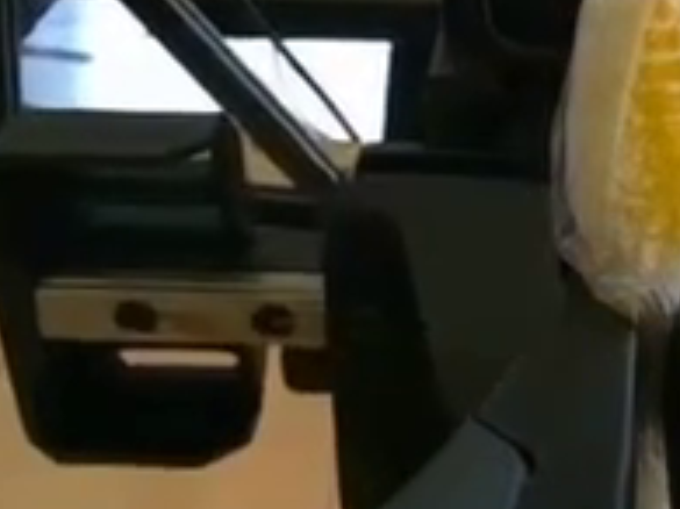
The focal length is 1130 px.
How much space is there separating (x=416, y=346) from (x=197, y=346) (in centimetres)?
4.2

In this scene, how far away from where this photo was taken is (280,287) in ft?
0.541

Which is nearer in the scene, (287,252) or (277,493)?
(287,252)

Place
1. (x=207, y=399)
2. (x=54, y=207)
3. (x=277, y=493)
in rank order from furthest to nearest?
(x=277, y=493), (x=207, y=399), (x=54, y=207)

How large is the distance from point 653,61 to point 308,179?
0.528 meters

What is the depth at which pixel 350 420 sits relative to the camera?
0.509 ft

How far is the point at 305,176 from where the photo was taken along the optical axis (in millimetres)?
622

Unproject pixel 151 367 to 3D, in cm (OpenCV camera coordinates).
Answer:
(-2.8, 1.7, 18.5)

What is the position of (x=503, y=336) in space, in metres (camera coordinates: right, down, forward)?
(0.020, 0.010, 0.138)

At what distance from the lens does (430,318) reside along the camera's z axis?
140 mm

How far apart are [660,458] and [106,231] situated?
0.099m

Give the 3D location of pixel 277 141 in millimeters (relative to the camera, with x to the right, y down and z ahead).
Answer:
(-31, -61, 612)

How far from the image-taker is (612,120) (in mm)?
97

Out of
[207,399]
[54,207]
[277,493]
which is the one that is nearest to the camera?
[54,207]

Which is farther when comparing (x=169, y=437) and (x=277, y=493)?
(x=277, y=493)

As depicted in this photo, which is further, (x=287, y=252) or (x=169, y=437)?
(x=169, y=437)

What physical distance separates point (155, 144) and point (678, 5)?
86mm

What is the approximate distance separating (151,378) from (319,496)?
0.331m

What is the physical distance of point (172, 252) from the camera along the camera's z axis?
168 millimetres

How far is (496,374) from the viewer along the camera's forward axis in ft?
0.449

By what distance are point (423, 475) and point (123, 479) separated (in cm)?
46.0

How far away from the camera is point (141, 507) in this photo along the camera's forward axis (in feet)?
1.631

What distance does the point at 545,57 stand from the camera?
0.525ft
